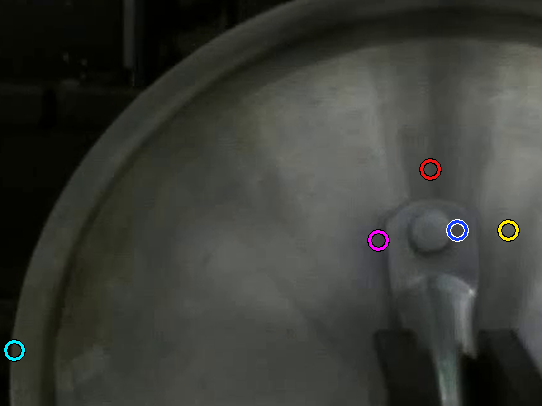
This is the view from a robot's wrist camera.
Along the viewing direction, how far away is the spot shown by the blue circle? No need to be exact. 19 cm
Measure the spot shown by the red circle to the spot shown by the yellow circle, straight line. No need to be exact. 2 cm
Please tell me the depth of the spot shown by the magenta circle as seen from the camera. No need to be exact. 20 cm
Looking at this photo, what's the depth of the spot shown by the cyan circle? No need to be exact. 21 cm
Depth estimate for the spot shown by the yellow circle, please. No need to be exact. 19 cm
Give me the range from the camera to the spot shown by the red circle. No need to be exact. 19 cm
